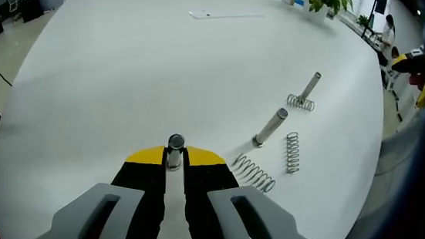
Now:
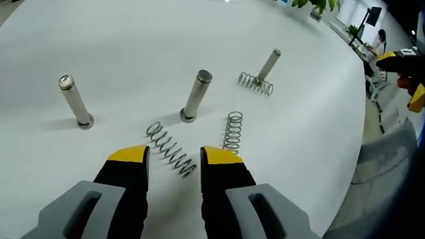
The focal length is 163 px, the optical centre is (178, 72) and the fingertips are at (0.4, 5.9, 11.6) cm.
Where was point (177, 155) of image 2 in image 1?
[261, 179]
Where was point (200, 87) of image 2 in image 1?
[277, 122]
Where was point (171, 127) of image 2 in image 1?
[248, 154]
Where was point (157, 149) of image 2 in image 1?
[243, 176]
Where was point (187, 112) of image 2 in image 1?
[259, 139]
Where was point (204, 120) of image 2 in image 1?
[270, 143]
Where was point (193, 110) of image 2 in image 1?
[265, 138]
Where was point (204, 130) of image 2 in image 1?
[269, 152]
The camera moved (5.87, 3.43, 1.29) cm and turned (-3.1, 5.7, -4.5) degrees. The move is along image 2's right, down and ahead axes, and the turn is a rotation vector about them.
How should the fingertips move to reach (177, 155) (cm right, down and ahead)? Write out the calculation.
Same point in image 1: (261, 179)
Lens distortion: too large to triangulate
Depth by eye: about 12.8 cm
Right of the camera: about -0.1 cm
Down from the camera: about 7.1 cm
Offset = (right, down, depth) - fingertips = (-0.1, 7.1, 12.8) - (0.4, 5.9, 11.6) = (-0.5, 1.2, 1.2) cm
If I closed now, would that point be between the fingertips? maybe
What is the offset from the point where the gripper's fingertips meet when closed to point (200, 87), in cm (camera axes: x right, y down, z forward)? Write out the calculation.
Same point in image 1: (277, 122)
Lens distortion: too large to triangulate
Depth by eye: about 12.3 cm
Right of the camera = (x - centre x) * depth / focal length = (200 - 178) * 12.3 / 163 = 1.7 cm
Down from the camera = (y - centre y) * depth / focal length = (87 - 72) * 12.3 / 163 = 1.1 cm
Offset = (right, down, depth) - fingertips = (1.7, 1.1, 12.3) - (0.4, 5.9, 11.6) = (1.3, -4.8, 0.7) cm
If I closed now, would that point be between the fingertips? no
